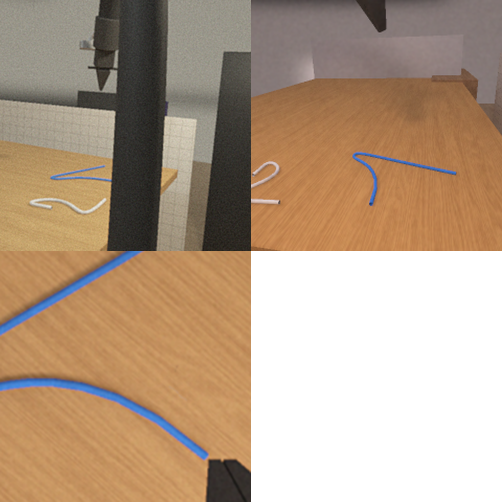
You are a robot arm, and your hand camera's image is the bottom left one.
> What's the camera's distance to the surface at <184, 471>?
391 millimeters
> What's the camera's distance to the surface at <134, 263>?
370 millimeters
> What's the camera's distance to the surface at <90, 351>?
375 millimeters
